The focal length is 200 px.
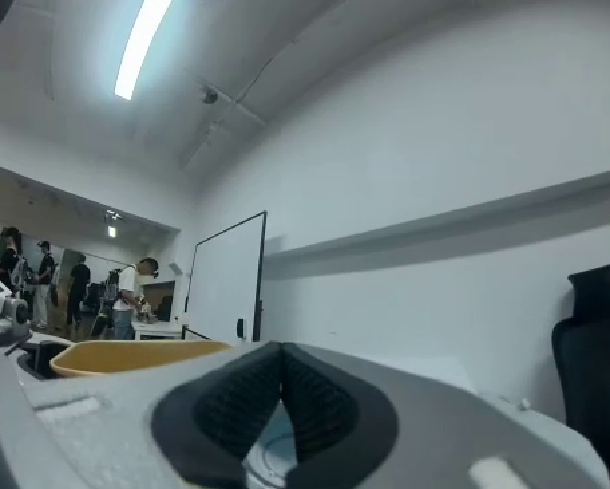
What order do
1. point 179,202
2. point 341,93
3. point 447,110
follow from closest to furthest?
1. point 447,110
2. point 341,93
3. point 179,202

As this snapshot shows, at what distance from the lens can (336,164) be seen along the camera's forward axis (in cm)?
122.4

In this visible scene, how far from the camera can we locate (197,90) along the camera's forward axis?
168.1 cm

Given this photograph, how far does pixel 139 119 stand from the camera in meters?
1.857

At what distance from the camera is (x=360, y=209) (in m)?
1.031

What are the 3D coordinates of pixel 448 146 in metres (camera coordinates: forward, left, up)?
(0.793, -0.675, 0.445)

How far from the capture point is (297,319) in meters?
1.279

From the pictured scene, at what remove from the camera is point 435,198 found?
79.7 cm

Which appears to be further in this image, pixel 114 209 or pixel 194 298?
pixel 114 209

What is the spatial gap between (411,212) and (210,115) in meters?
2.419

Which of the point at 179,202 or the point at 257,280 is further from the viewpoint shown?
the point at 179,202

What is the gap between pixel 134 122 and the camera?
1.867m

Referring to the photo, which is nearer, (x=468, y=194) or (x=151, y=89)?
(x=468, y=194)

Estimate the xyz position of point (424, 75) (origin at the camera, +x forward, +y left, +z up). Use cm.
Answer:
(92.7, -75.0, 100.4)

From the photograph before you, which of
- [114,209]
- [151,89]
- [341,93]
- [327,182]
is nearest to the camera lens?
[327,182]

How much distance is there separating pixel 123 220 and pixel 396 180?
17.882ft

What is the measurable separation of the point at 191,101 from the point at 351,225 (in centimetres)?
227.5

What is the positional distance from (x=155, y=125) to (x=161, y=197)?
3.319 ft

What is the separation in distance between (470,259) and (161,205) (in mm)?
3272

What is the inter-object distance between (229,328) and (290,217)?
2.793ft

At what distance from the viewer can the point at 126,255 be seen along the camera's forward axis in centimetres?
460.7

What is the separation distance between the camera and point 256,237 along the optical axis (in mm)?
1274

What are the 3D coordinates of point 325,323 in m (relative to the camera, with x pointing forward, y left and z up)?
(1.142, -0.126, -0.461)
